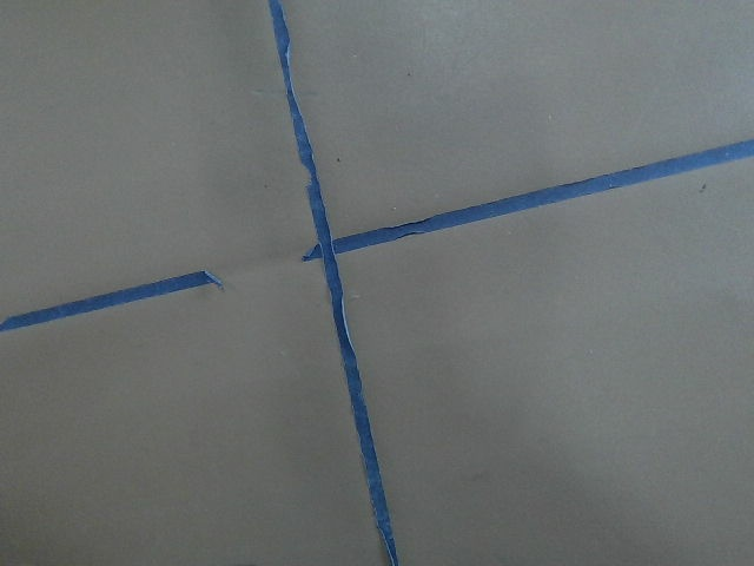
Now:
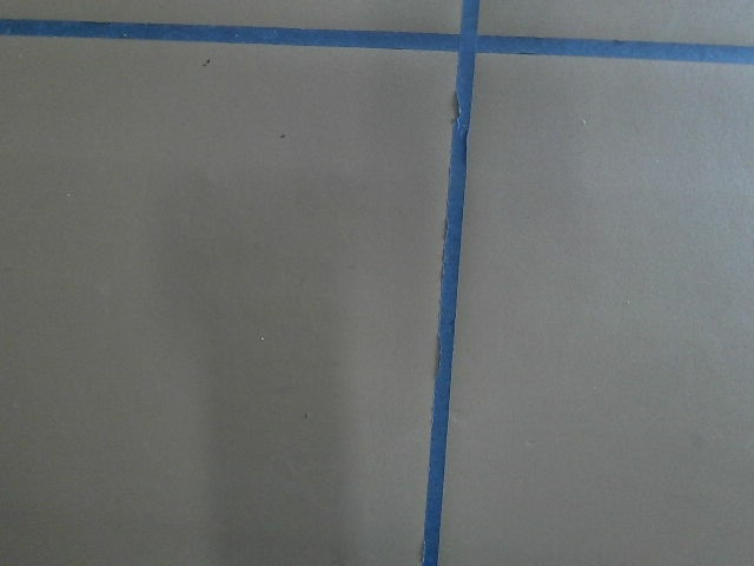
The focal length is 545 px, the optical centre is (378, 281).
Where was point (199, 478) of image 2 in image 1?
out of view
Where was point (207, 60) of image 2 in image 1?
[697, 185]
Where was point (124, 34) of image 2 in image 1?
[604, 185]
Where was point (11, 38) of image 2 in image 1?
[491, 219]
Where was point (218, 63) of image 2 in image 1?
[709, 185]
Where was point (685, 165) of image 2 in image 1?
out of view
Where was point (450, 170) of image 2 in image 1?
out of view
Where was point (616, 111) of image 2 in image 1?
out of view
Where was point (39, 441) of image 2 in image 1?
out of view
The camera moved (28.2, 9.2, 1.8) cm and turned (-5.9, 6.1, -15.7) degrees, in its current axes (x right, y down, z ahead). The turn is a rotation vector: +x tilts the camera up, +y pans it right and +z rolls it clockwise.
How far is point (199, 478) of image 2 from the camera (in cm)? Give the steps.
Match in image 1: out of view, so can't triangulate
Estimated depth: about 35.8 cm
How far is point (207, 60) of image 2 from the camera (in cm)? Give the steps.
Match in image 1: (697, 185)
Lens distortion: small
Corrected for the turn = (697, 185) rotated by (5.9, -6.1, 15.7) degrees = (649, 213)
Disparity in x = 649 - 207 = 442 px
Pixels from centre = 649 - 378 = 271 px
Depth = (focal length * move right - pixels from centre * move ahead) / disparity = (545 * 28.2 - 271 * 1.8) / 442 = (15369 - 487.8) / 442 = 14881.2 / 442 = 33.7 cm
